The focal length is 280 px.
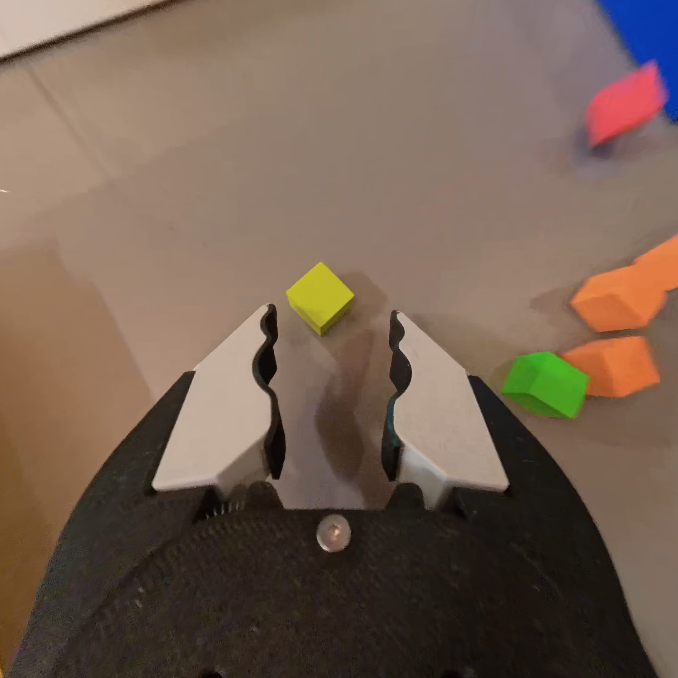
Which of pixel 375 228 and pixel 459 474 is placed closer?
pixel 459 474

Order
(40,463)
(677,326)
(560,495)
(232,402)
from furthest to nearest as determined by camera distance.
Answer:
(677,326) → (40,463) → (232,402) → (560,495)

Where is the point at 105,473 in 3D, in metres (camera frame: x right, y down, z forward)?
(-0.052, 0.030, 0.063)

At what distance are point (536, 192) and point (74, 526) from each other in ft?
0.887

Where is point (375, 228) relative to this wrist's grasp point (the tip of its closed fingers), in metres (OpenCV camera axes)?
(0.024, -0.057, 0.031)

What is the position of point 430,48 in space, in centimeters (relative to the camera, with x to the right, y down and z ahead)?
(6.8, -21.6, 21.2)

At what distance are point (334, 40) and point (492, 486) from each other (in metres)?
0.292

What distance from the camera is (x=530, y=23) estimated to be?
222 millimetres

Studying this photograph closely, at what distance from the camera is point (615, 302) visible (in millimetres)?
160

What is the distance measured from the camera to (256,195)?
0.597ft

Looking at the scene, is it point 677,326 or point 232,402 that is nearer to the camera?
point 232,402

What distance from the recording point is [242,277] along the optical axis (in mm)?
172

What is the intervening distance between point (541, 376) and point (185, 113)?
27.0cm

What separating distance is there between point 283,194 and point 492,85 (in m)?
0.178

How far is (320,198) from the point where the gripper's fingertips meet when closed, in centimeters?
8.4

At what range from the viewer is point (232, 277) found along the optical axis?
171 millimetres

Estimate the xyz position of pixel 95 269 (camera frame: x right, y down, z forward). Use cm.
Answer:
(-14.2, -4.0, 16.6)

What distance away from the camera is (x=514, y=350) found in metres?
0.174

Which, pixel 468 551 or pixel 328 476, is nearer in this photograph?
pixel 468 551

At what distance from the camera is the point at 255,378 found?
90 millimetres

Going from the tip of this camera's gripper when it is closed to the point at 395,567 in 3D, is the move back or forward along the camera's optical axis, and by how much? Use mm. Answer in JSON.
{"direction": "back", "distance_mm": 107}

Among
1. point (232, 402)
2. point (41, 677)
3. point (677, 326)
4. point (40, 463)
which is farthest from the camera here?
point (677, 326)

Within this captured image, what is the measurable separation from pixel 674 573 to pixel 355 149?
31.2cm

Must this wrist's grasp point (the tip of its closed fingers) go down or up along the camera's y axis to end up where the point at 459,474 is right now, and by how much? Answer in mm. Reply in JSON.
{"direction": "down", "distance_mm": 45}

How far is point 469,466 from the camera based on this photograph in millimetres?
65

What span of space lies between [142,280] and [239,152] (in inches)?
4.08

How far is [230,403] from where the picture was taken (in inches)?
3.17
